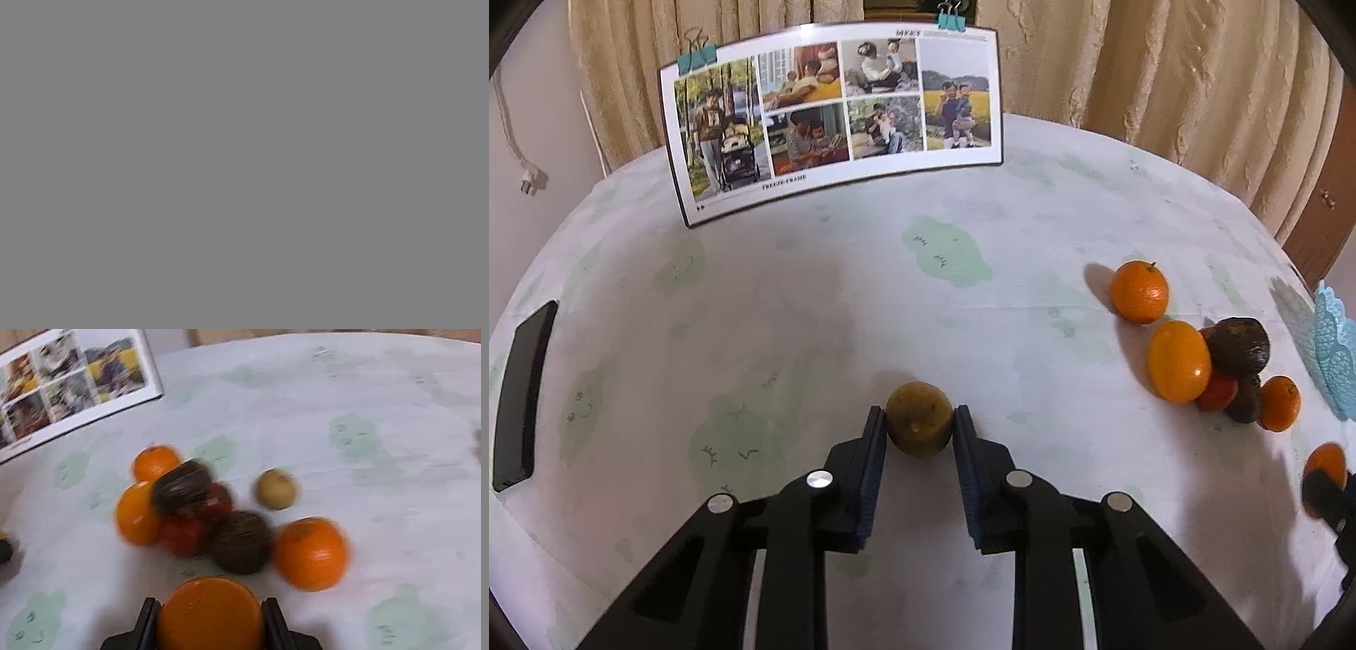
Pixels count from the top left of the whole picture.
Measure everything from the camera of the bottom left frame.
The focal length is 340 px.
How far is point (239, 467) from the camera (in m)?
0.266
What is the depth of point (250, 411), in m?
0.331
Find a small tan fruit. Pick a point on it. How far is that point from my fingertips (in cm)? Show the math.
Where the fingertips would meet: pixel (210, 616), depth ≈ 12.9 cm
Small tan fruit: pixel (275, 489), depth ≈ 21.1 cm
Ahead = object depth - fingertip depth = 21.1 - 12.9 = 8.2 cm
Right of the fingertips ≈ 4.2 cm
Down from the fingertips ≈ -5.8 cm
Distance = √(ahead² + right² + down²) = √(8.2² + 4.2² + (-5.8)²) = 10.9 cm
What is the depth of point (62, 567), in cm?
23.1
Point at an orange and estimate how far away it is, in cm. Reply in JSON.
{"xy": [209, 642], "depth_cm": 9.8}
